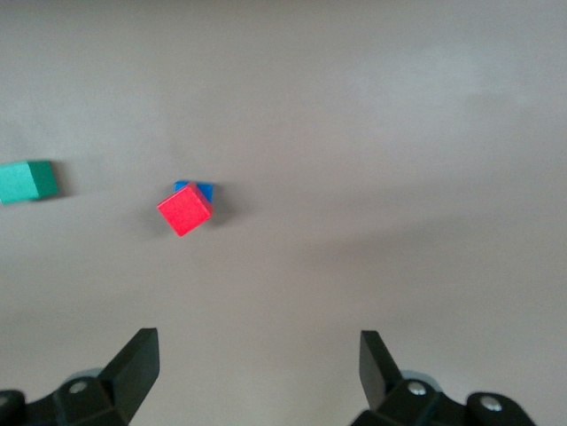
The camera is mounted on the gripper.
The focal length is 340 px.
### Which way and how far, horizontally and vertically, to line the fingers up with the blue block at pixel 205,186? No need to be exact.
It needs 4 inches left and 2 inches up.

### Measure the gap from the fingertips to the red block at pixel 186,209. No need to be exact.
12 inches.

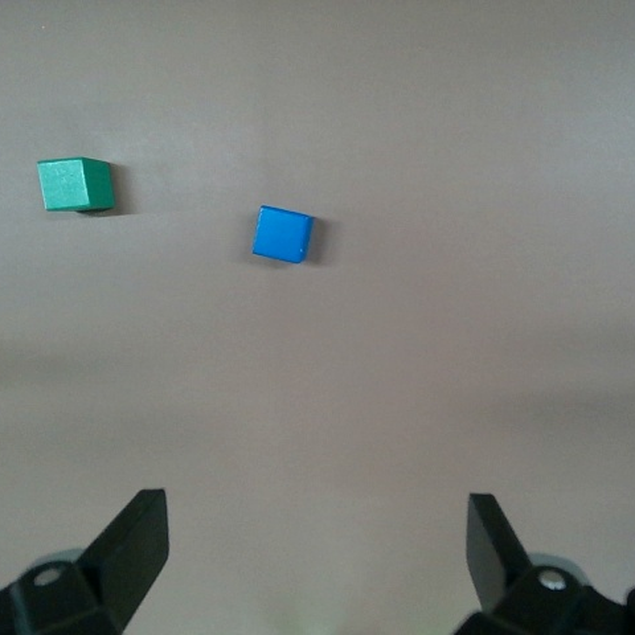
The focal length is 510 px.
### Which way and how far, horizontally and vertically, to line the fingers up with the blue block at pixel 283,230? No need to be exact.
It needs 2 inches left and 4 inches up.

